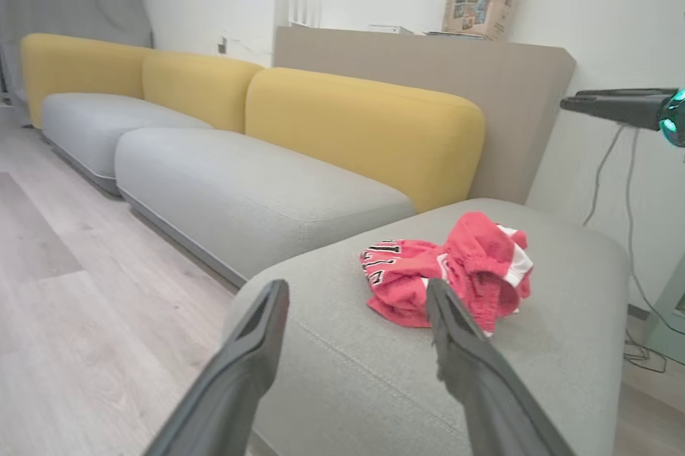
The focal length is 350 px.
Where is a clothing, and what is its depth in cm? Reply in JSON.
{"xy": [481, 263], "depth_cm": 43.7}
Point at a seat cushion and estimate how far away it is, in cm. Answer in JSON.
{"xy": [360, 417], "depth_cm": 41.3}
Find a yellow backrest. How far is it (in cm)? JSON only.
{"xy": [392, 131], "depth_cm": 127.5}
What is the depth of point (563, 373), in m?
0.445
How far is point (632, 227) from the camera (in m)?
1.261
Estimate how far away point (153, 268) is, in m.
1.142
